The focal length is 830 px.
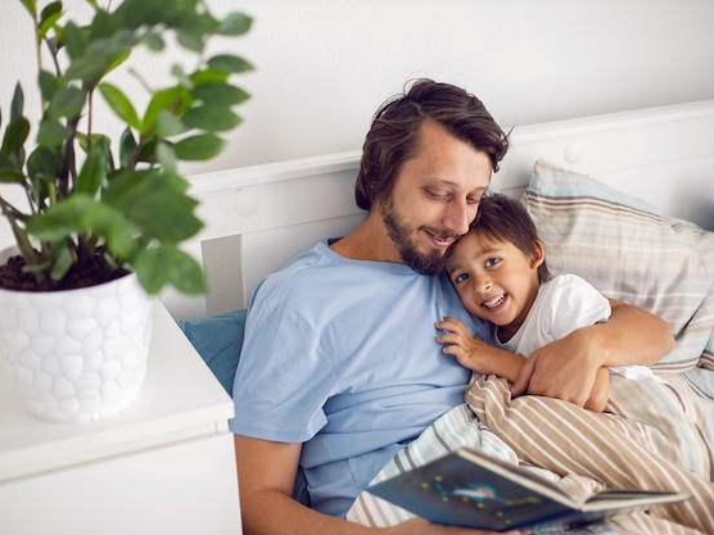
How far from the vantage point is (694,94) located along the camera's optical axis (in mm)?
2152

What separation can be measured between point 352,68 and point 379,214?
357mm

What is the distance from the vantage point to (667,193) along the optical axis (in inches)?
81.3

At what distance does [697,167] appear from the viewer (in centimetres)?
208

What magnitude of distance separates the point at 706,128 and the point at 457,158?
922 mm

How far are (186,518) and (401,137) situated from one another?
2.46ft

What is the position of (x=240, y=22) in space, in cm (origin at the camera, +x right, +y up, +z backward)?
(-12, 26, -86)

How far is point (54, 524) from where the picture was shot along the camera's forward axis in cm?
102

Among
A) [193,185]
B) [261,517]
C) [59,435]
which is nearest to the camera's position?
[59,435]

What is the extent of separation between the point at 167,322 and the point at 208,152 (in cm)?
48

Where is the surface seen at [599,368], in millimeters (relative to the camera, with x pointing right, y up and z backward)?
(427, -179, -1453)

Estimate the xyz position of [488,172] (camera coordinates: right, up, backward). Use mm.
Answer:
(241, 174, -1511)

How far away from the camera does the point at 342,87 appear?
5.57 feet

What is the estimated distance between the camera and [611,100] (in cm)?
204

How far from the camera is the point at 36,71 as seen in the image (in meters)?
1.42

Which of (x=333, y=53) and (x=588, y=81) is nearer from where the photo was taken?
(x=333, y=53)

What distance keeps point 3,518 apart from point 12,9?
84cm

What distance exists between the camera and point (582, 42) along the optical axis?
195cm

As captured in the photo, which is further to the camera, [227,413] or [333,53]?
[333,53]

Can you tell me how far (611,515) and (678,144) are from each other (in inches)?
46.7

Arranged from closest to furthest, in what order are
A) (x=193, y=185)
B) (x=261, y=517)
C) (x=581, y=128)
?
1. (x=261, y=517)
2. (x=193, y=185)
3. (x=581, y=128)

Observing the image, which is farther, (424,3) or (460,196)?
(424,3)

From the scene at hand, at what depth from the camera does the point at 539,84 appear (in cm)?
192
